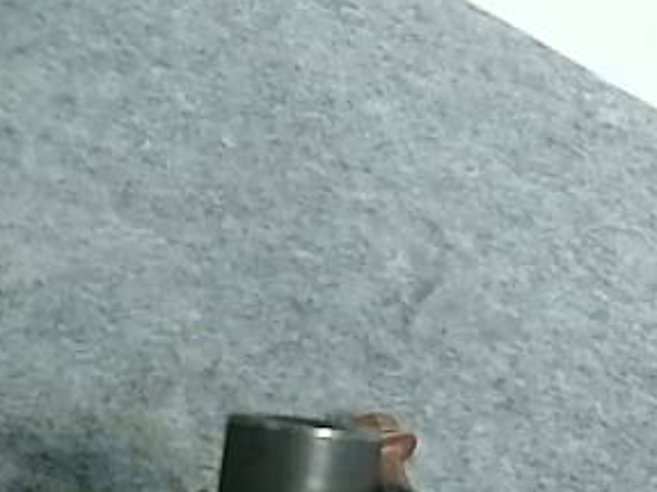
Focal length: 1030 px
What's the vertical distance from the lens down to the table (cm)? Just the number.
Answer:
19.4
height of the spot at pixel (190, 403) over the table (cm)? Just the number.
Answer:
0.0
